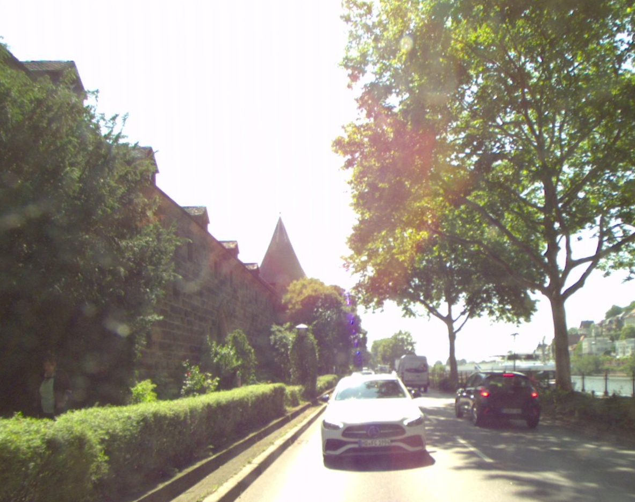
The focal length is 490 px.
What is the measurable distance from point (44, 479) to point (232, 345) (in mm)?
22597

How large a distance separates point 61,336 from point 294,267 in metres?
52.1

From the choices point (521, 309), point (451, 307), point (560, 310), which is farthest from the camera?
point (521, 309)

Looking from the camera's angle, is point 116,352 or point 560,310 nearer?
point 116,352

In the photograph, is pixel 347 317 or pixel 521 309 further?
pixel 347 317

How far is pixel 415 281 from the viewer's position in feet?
121

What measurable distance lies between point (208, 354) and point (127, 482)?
18.8m

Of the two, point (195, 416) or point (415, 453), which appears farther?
point (415, 453)

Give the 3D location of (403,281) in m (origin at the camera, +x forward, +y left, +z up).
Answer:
(37.62, -6.68, -2.27)

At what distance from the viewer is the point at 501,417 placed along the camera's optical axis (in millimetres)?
10754

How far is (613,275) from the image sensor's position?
989 inches

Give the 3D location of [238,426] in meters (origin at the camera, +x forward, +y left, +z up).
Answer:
(8.81, 1.47, -3.22)

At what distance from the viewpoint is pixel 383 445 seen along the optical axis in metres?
7.90

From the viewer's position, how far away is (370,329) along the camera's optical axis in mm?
52193

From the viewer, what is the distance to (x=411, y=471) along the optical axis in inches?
282

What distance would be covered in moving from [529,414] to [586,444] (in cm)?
144

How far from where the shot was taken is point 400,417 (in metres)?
8.22

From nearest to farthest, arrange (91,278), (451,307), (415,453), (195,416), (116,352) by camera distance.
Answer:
(195,416)
(415,453)
(91,278)
(116,352)
(451,307)

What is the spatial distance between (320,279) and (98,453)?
49869 millimetres

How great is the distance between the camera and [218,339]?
2884 cm

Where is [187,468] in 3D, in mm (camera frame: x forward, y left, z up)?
(6492, 1821, -2984)

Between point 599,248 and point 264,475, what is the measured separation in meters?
20.5

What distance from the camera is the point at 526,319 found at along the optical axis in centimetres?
4155
